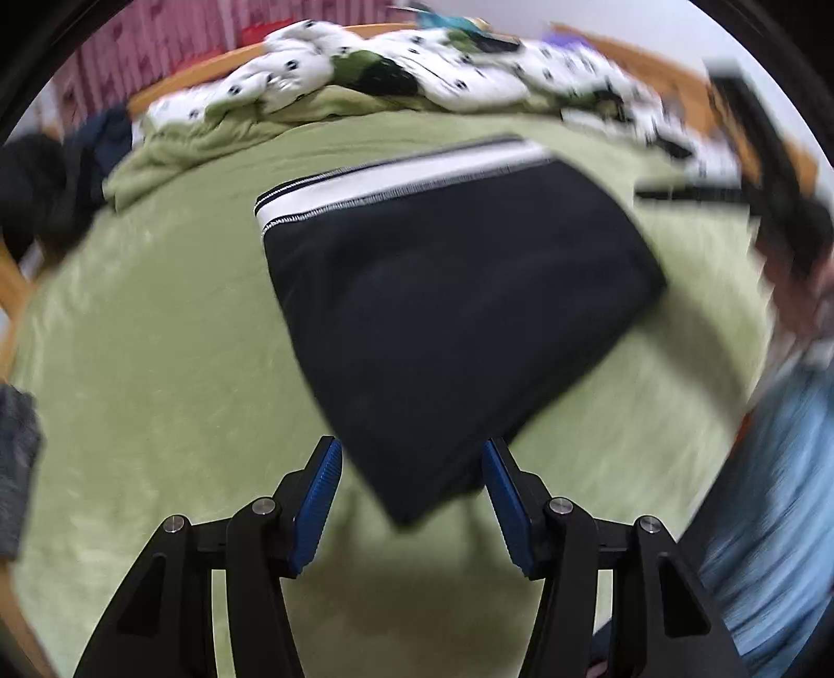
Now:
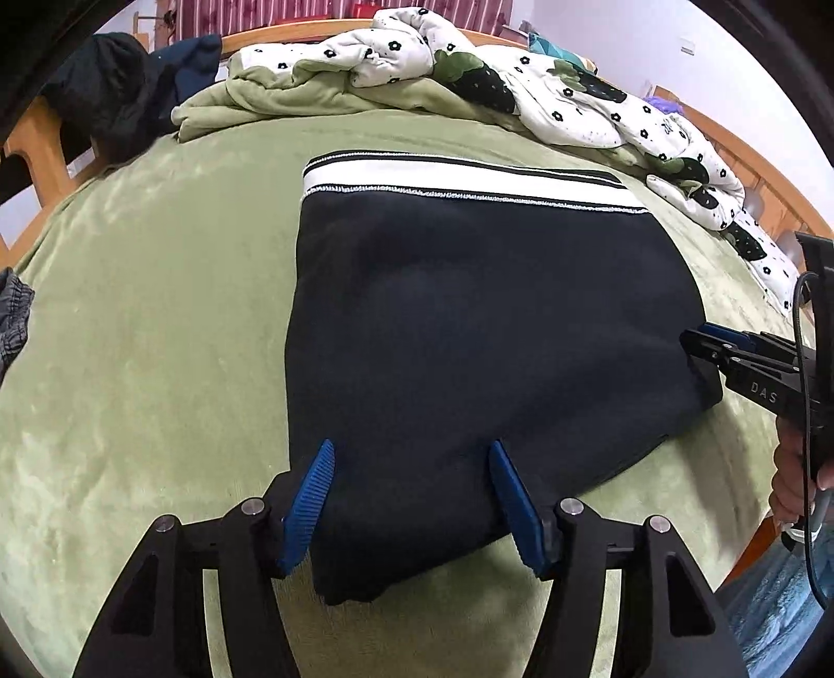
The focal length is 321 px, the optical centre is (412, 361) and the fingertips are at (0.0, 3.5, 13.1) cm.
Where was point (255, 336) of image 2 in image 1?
[255, 360]
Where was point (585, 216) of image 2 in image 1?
[503, 179]
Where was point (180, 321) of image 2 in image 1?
[185, 370]
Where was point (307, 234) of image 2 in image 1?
[279, 260]
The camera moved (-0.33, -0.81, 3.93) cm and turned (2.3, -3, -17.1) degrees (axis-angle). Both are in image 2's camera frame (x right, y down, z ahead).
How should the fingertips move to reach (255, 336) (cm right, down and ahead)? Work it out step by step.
Same point in image 1: (255, 360)
Lens distortion: too large to triangulate
Depth by eye ~ 17.8 cm
Right of the camera ~ -9.5 cm
Down from the camera ~ -1.5 cm
Offset = (right, down, depth) - fingertips = (-9.5, -1.5, 17.8) - (0.0, 3.5, 13.1) = (-9.5, -5.0, 4.7) cm
Would the fingertips close on that exact spot? no
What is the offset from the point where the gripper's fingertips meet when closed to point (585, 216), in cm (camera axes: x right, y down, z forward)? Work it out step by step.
Same point in image 1: (503, 179)
Lens distortion: too large to triangulate
Depth by eye ~ 21.8 cm
Right of the camera ~ 14.3 cm
Down from the camera ~ -12.0 cm
Offset = (right, down, depth) - fingertips = (14.3, -12.0, 21.8) - (0.0, 3.5, 13.1) = (14.3, -15.5, 8.7) cm
Would the fingertips close on that exact spot? no
